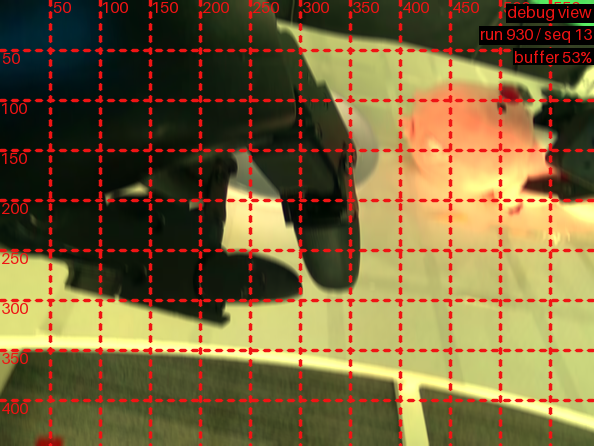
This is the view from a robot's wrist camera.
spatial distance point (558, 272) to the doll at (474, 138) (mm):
160
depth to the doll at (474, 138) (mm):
329
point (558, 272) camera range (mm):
358
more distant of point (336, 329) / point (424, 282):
point (424, 282)
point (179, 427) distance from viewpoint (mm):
811
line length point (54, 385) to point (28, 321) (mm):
761
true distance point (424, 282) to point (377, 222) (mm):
68
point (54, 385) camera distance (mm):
802
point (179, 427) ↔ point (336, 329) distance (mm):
731
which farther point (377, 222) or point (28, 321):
point (377, 222)
